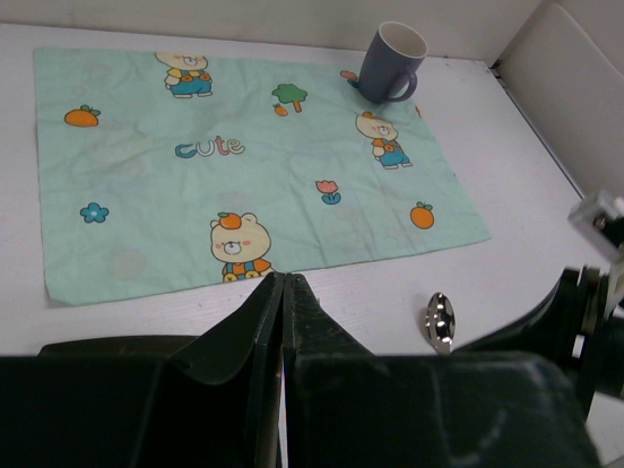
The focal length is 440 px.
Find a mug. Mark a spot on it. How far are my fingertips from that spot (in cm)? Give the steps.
Where the fingertips would meet: pixel (283, 280), depth ≈ 14.9 cm
Mug: pixel (393, 62), depth ≈ 63.6 cm
Ahead = object depth - fingertip depth = 63.6 - 14.9 = 48.7 cm
Right of the fingertips ≈ 14.1 cm
Down from the fingertips ≈ -26.1 cm
Total distance = sqrt(ahead^2 + right^2 + down^2) = sqrt(48.7^2 + 14.1^2 + (-26.1)^2) = 57.0 cm
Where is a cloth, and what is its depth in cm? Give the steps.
Position in the image: (242, 158)
Edges: (39, 177), (444, 155)
Span in pixels = sqrt((444 - 39)^2 + (177 - 155)^2) = 406 px
Physical span ≈ 55.0 cm
Distance = focal length * physical span / span in pixels = 440 * 55.0 / 406 = 59.6 cm
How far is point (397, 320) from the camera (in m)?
0.508
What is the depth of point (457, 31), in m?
0.818
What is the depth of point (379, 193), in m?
0.601
